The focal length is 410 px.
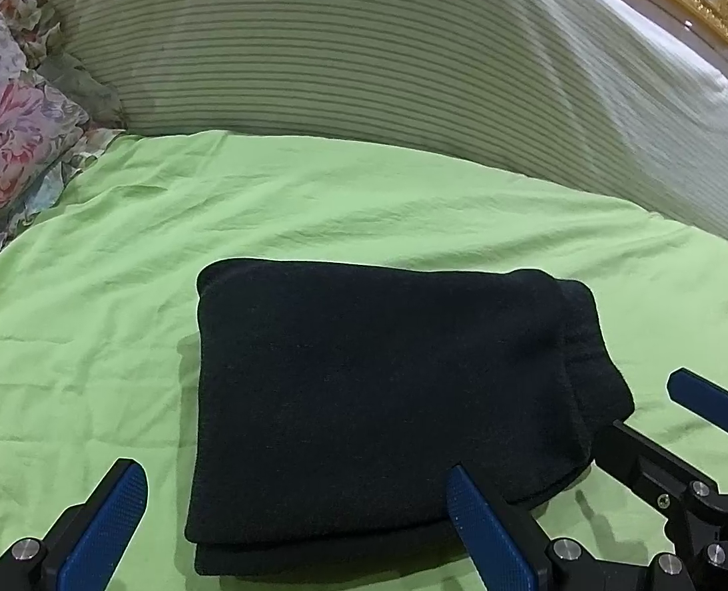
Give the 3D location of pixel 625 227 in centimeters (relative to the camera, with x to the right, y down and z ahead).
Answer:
(40.2, -11.5, 53.1)

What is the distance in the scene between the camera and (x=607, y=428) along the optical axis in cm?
20.2

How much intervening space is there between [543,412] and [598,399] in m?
0.042

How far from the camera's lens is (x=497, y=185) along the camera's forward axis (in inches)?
20.46

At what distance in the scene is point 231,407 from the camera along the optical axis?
7.71 inches

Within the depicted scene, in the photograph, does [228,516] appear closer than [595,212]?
Yes

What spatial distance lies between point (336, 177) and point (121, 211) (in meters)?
0.250

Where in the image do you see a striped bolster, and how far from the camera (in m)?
[371,36], 0.438 m

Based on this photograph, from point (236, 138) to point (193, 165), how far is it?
0.076 meters

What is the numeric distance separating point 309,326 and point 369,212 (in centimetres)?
24.0

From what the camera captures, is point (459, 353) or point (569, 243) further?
point (569, 243)

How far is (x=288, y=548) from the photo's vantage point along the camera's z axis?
0.164 meters

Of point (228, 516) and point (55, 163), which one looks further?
point (55, 163)

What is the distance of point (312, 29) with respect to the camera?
0.427 m

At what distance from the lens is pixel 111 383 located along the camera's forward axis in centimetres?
26.0

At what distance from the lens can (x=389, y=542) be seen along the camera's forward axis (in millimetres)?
176

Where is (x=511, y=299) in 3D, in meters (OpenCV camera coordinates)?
(0.098, 0.000, 0.261)

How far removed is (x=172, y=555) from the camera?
184mm
